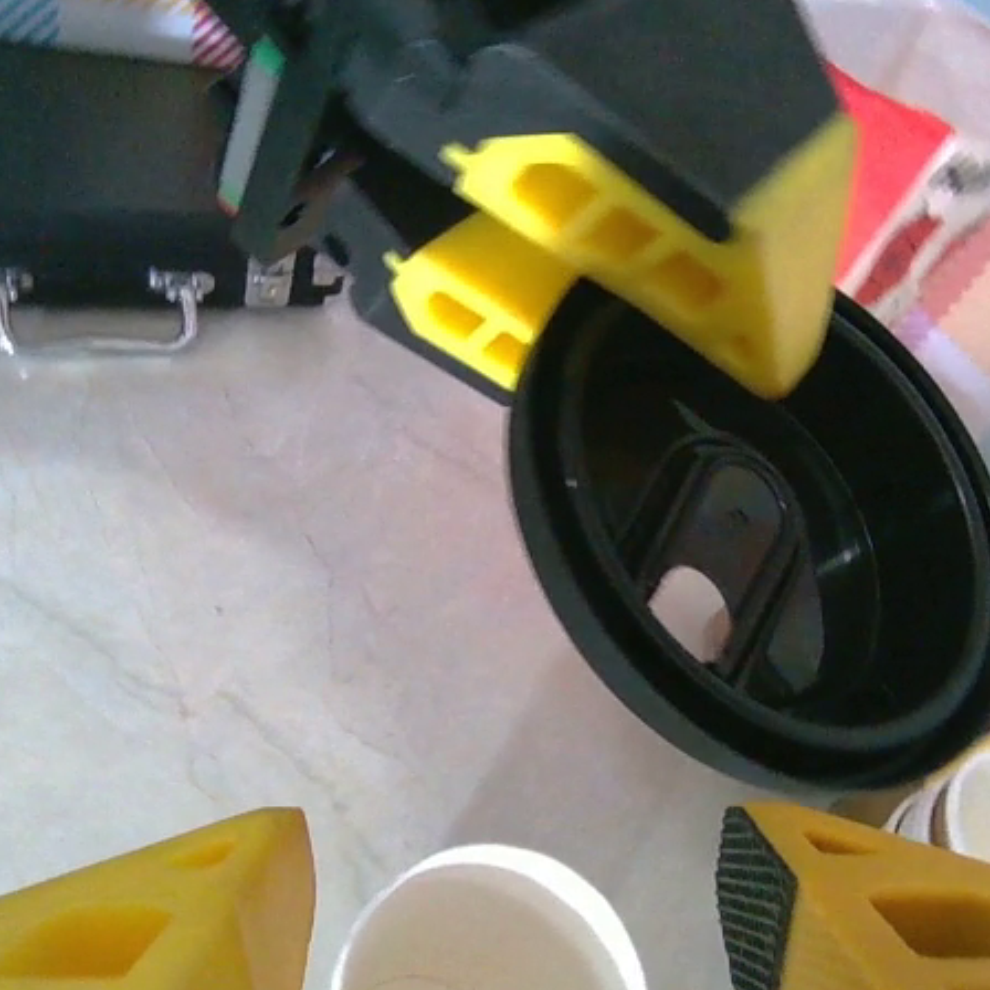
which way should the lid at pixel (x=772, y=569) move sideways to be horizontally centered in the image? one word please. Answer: Left
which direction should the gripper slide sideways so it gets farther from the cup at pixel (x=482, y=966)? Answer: Right
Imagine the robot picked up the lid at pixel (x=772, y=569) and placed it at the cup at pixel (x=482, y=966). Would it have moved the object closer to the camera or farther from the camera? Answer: Farther
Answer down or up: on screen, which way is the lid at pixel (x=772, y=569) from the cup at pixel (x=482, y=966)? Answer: Up
